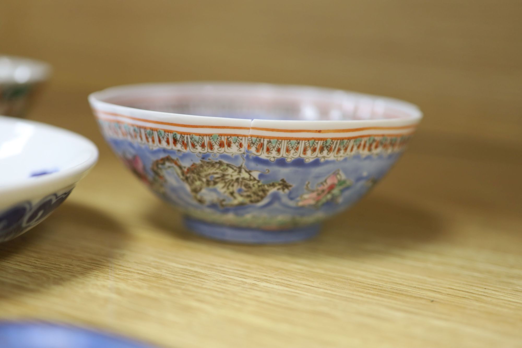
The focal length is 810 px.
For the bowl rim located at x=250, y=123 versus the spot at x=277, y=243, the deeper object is the spot at x=277, y=243.
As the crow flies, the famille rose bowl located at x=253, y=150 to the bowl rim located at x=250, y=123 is 1.2 centimeters.
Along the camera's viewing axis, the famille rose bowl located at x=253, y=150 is 32.1 centimeters out.
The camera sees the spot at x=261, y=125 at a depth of 31.6 centimeters.
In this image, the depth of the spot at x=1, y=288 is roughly 29.4 centimeters.
